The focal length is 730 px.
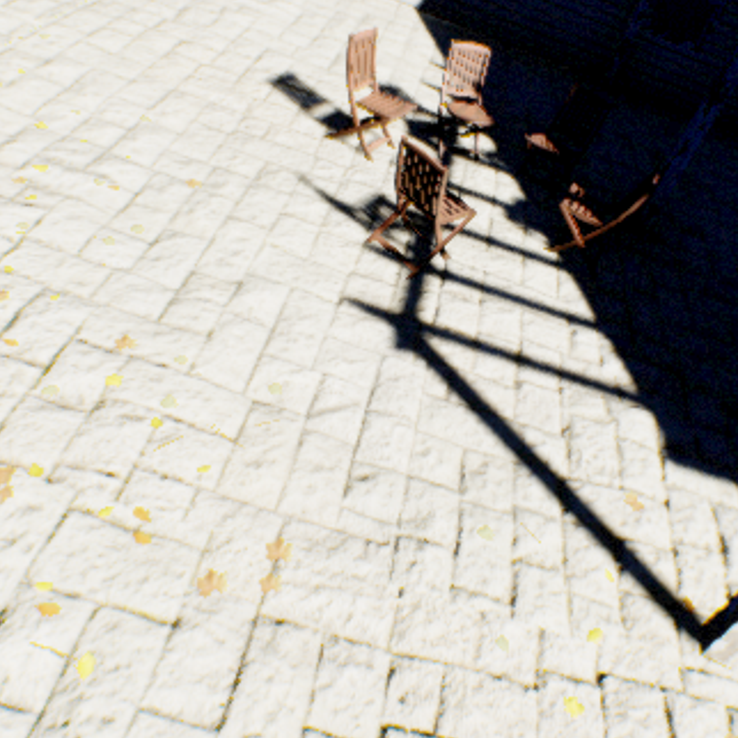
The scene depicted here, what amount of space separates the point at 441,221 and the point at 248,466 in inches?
108

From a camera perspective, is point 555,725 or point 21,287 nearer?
point 555,725

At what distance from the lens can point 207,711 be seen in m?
3.72

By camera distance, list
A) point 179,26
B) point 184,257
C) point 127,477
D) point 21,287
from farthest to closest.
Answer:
1. point 179,26
2. point 184,257
3. point 21,287
4. point 127,477

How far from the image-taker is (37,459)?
437 centimetres

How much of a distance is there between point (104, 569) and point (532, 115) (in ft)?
26.4

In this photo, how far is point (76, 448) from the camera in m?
4.47

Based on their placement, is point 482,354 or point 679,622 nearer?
point 679,622

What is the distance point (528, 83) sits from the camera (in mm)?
10453

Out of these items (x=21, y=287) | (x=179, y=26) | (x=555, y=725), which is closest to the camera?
(x=555, y=725)

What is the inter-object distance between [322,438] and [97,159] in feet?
10.9

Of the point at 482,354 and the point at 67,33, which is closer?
the point at 482,354

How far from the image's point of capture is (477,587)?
14.7 feet

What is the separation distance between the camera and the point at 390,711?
3907 millimetres

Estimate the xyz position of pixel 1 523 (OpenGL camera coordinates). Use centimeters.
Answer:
(-184, -75, -408)

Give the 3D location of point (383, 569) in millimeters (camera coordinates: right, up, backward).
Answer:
(111, -1129, -4428)

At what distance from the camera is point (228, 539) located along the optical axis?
432 cm

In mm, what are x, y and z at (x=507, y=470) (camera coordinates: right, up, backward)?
(988, -686, -5165)

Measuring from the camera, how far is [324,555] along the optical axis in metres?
4.39

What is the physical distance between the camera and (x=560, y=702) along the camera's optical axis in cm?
414

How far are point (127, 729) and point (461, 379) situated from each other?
3.12 metres

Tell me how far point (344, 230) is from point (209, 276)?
144 centimetres

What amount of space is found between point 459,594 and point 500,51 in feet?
30.8
